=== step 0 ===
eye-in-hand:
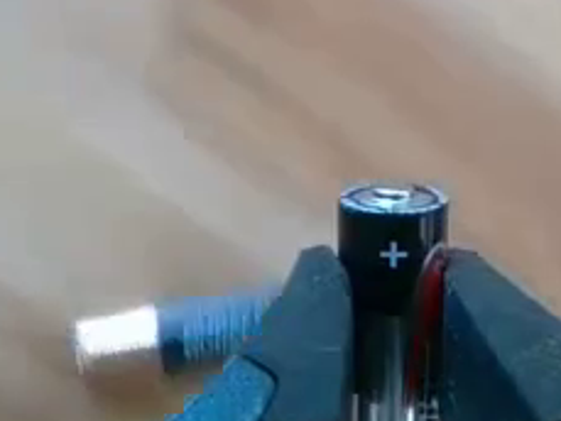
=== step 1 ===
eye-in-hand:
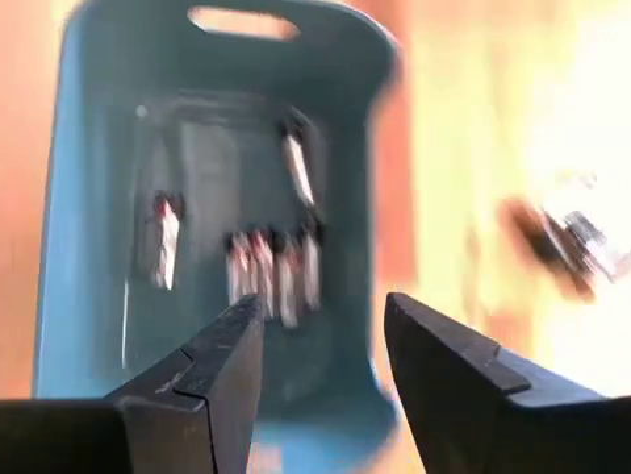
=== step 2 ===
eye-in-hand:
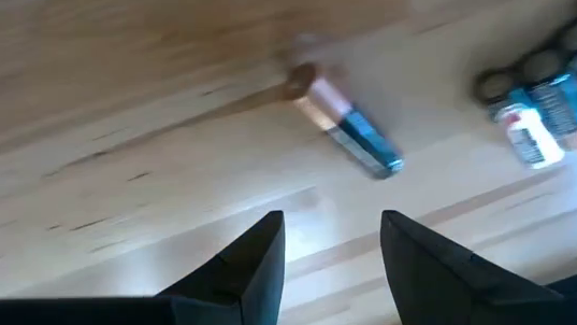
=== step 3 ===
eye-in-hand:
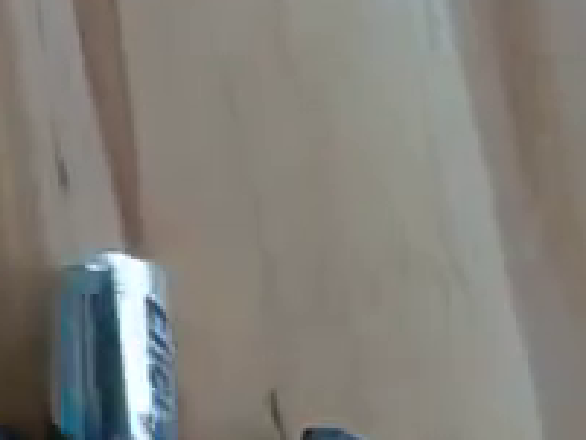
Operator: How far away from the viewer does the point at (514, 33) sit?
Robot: About 133 millimetres.
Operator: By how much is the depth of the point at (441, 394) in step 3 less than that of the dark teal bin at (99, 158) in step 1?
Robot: 103 millimetres.
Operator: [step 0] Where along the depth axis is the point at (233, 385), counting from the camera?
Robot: About 70 millimetres.
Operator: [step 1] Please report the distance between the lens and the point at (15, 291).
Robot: About 216 millimetres.
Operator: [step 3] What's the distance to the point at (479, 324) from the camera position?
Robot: About 126 millimetres.
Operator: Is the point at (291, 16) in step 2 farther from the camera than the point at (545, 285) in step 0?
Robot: No.
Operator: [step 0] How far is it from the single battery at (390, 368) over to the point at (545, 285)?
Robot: About 110 millimetres.
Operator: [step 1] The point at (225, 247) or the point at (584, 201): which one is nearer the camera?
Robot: The point at (225, 247).
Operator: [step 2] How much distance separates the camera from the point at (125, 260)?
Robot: About 146 millimetres.
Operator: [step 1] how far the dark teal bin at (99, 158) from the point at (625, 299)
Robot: About 355 millimetres.
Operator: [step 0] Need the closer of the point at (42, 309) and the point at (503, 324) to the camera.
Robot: The point at (503, 324).
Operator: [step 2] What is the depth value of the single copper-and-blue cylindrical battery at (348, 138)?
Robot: About 112 millimetres.
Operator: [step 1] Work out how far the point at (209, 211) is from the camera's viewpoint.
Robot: About 244 millimetres.
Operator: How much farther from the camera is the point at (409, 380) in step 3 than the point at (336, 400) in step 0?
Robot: 55 millimetres.
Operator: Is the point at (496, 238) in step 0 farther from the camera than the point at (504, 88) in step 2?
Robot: Yes.
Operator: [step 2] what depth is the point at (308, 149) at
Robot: About 124 millimetres.
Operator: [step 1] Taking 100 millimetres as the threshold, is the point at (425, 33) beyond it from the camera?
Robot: Yes.
